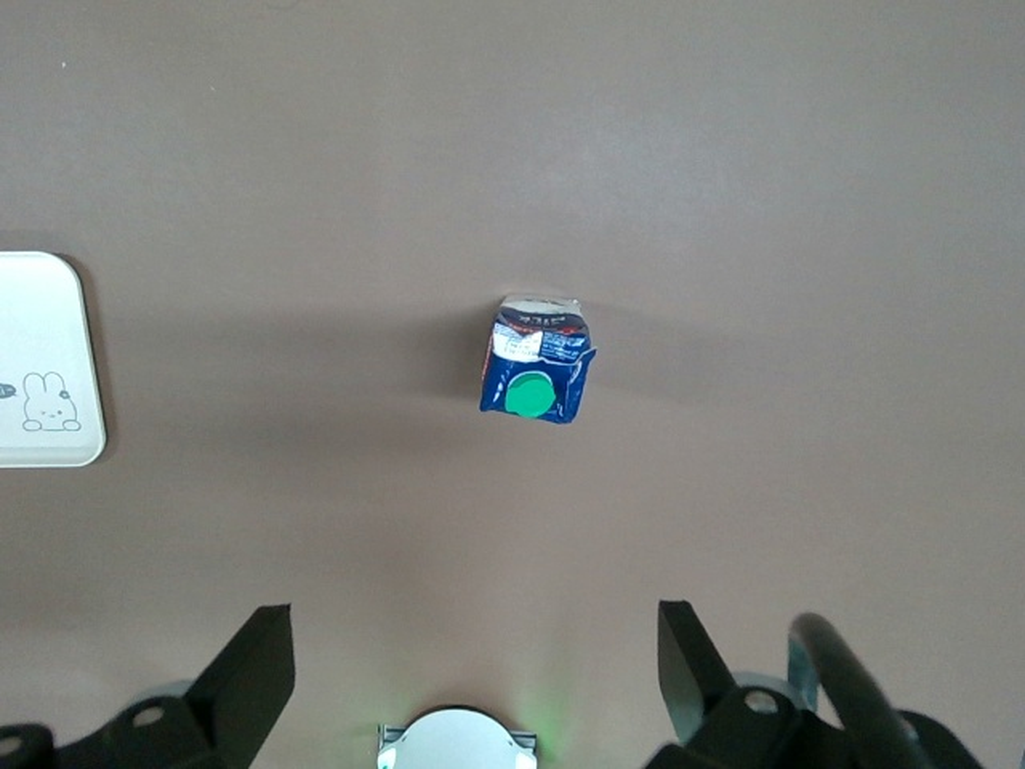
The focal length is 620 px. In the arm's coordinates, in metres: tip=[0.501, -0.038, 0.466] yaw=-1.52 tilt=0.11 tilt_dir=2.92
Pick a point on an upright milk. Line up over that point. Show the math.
Upright milk: at (537, 361)
Going straight down, the gripper lands at: (508, 387)
Error right in the picture ≈ 0.020 m
Error up in the picture ≈ 0.018 m
Picture right, in the arm's axes = (cos(yaw), sin(yaw)) = (cos(-1.52), sin(-1.52)) = (0.051, -0.999)
Picture up, in the arm's axes = (-sin(yaw), cos(yaw)) = (0.999, 0.051)
Move = error right × picture right + error up × picture up = 0.020 × (0.051, -0.999) + 0.018 × (0.999, 0.051) = (0.019, -0.019) m
Goal = tip + move = (0.501, -0.038) + (0.019, -0.019) = (0.520, -0.057) m
Distance to move = √(0.019² + (-0.019)²) = 0.027 m
Already lined up (within 0.02 m)? 0.027 ≥ 0.02, so no
